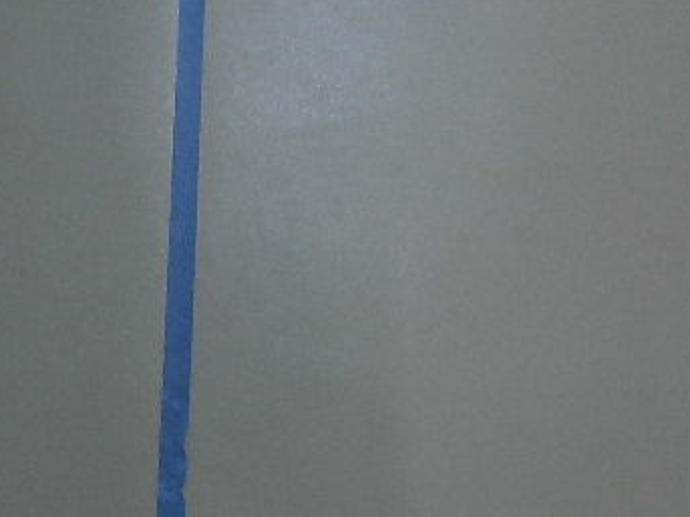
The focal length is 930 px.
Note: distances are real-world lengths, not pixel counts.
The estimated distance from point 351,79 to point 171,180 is 81 mm.
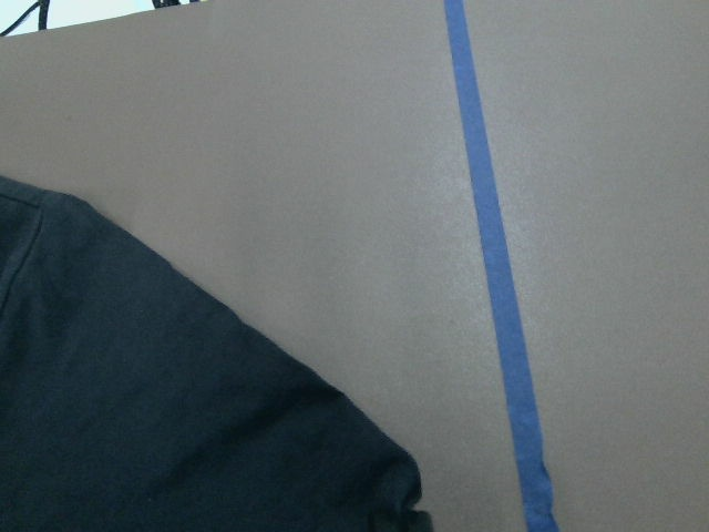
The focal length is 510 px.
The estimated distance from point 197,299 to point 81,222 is 70 mm.
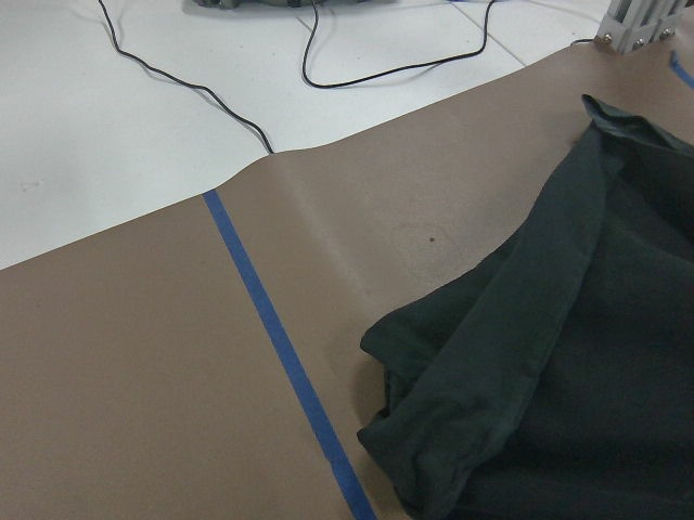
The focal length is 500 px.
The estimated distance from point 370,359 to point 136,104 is 461 mm.
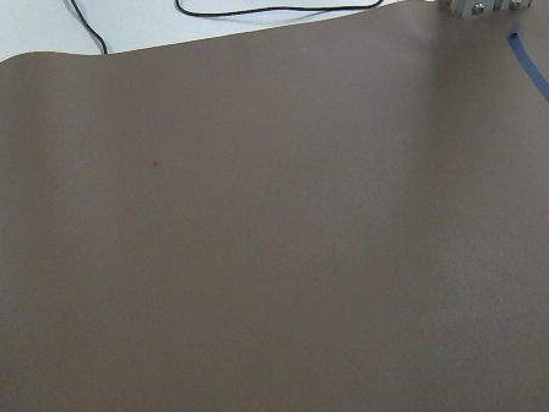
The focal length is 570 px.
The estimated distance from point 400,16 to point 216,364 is 309 mm.
